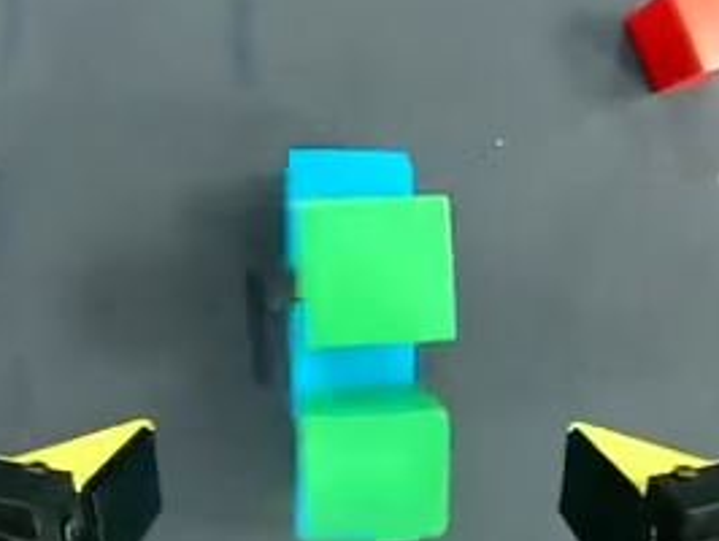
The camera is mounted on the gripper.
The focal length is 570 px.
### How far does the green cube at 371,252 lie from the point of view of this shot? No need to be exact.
approx. 111mm

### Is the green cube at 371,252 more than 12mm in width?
yes

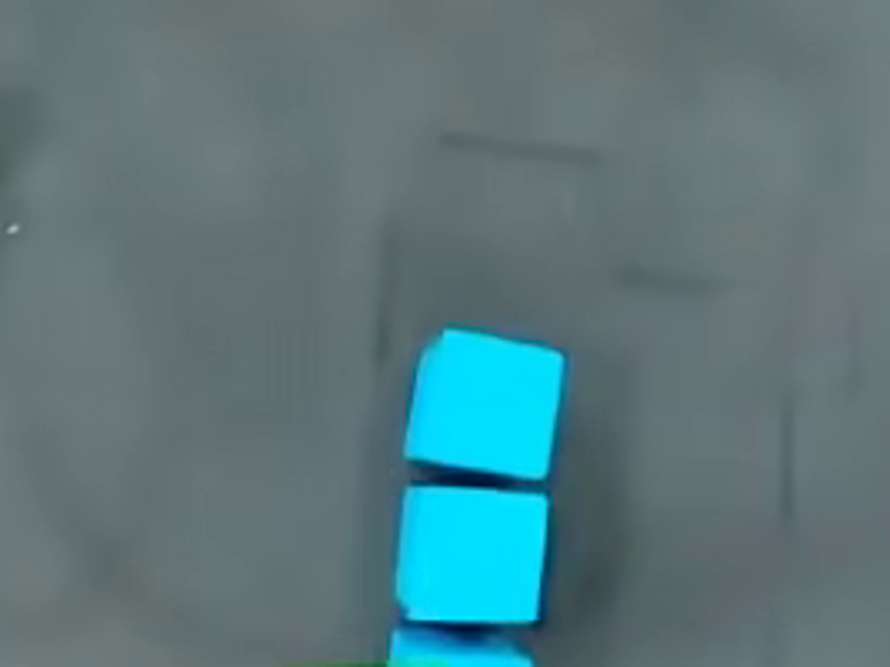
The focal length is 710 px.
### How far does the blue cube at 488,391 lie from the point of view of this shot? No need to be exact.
approx. 156mm

